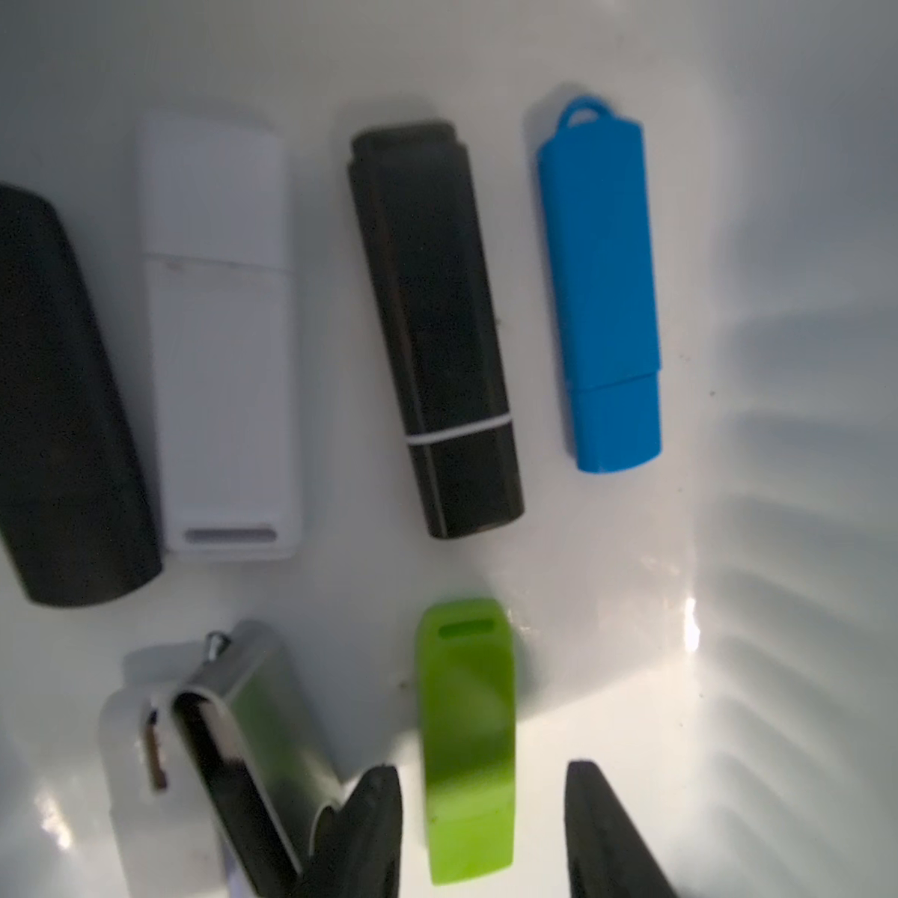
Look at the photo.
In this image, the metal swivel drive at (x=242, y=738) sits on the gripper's left.
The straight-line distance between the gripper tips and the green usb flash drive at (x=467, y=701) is 1 centimetre.
